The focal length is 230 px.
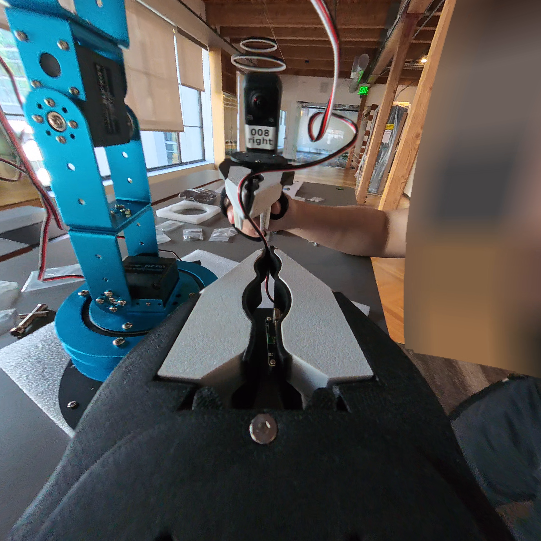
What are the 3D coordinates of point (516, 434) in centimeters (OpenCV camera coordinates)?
(48.9, 32.5, 45.1)

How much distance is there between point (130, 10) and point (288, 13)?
9.622 feet

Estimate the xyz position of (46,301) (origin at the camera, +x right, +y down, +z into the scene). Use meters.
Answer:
(-0.284, 0.039, 0.287)

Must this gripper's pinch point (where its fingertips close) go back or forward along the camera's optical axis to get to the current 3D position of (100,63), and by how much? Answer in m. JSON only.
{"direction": "back", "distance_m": 0.041}

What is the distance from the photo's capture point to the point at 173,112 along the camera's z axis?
15.352 ft

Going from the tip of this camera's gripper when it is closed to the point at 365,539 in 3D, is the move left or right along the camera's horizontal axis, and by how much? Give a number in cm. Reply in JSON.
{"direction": "right", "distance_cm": 1.6}

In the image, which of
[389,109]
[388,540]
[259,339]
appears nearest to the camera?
[388,540]

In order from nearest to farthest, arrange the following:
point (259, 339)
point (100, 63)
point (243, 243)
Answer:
1. point (100, 63)
2. point (259, 339)
3. point (243, 243)

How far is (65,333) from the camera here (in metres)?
0.150

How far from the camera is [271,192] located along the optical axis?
0.727ft

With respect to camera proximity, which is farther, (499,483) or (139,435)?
(499,483)

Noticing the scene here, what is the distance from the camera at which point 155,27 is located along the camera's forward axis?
3.869 meters

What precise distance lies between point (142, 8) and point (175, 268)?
5699mm

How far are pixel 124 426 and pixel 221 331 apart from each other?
0.034 metres

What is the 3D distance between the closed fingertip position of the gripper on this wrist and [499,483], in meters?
0.777

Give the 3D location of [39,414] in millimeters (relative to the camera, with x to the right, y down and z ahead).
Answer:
(-182, 114, 179)

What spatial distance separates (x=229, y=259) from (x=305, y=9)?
648.0 centimetres

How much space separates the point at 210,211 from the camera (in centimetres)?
59.8

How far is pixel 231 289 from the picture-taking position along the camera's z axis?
0.322 ft

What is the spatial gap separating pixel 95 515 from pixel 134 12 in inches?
223.56

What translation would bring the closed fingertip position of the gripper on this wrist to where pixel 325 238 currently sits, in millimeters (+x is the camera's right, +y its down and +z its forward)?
(97, -43, 249)

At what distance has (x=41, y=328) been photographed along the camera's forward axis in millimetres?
244

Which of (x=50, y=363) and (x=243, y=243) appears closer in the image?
(x=50, y=363)

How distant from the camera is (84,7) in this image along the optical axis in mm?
120

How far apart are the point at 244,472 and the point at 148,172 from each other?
17.902 ft

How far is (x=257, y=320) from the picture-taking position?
0.271 m
